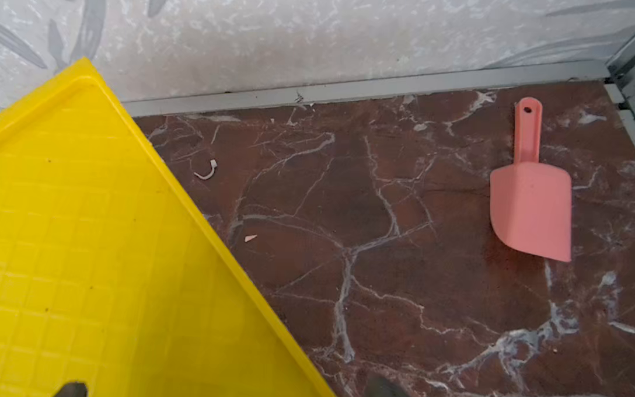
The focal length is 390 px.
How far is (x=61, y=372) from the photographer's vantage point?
0.338 ft

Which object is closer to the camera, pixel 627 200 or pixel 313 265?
pixel 313 265

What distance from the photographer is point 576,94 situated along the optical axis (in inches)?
17.43

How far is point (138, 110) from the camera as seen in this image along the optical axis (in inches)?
15.47

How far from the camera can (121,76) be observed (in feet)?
1.26

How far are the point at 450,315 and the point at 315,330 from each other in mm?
107

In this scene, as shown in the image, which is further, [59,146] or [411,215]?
[411,215]

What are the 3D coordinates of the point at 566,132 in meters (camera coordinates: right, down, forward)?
(0.220, -0.059, 0.425)

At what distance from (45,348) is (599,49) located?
55.1cm

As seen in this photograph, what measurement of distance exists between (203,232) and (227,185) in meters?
0.25

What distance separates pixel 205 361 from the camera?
11.0cm

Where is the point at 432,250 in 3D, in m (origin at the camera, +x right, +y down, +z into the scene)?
(0.091, 0.040, 0.368)

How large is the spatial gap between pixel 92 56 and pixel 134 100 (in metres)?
0.07

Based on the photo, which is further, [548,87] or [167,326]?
[548,87]

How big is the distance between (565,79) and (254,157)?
1.073 feet

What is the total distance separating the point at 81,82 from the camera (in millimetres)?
143

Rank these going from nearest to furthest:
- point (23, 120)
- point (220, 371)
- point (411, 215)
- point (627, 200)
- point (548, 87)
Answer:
point (220, 371)
point (23, 120)
point (411, 215)
point (627, 200)
point (548, 87)

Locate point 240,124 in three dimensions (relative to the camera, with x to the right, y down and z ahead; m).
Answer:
(-0.081, -0.072, 0.397)

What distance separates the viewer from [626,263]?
15.07 inches

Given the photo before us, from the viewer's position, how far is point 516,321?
35.5cm

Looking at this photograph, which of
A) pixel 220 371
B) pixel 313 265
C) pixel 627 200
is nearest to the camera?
pixel 220 371

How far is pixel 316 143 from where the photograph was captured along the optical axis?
0.40m

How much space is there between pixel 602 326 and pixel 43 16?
0.52 metres
